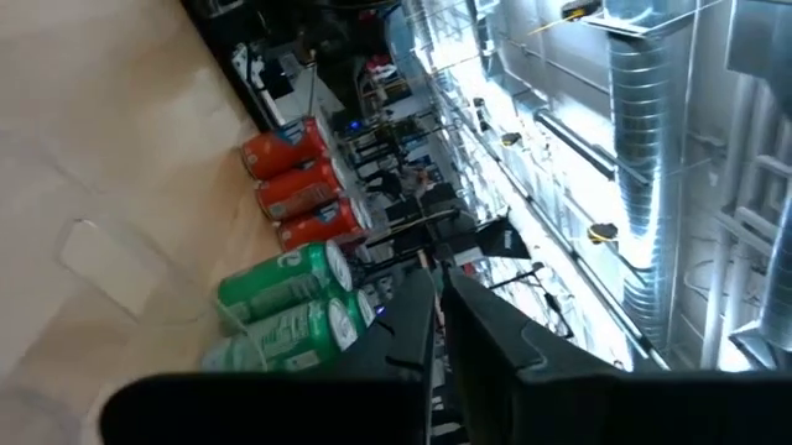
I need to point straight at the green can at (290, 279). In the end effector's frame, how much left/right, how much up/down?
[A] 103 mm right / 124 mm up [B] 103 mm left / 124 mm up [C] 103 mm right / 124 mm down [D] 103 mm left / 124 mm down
D
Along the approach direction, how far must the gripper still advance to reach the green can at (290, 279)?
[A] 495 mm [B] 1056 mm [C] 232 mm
C
